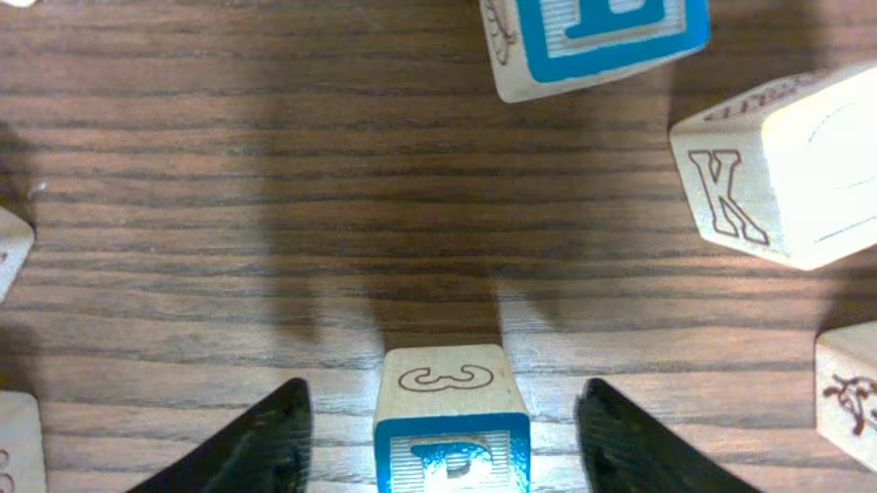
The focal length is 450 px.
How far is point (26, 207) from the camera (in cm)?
10.0
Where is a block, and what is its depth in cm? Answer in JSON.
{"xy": [452, 419], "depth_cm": 8.3}
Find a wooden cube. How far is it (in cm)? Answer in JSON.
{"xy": [844, 344], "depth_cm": 11.0}
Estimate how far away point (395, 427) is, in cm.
8.3
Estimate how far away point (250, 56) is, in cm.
9.6
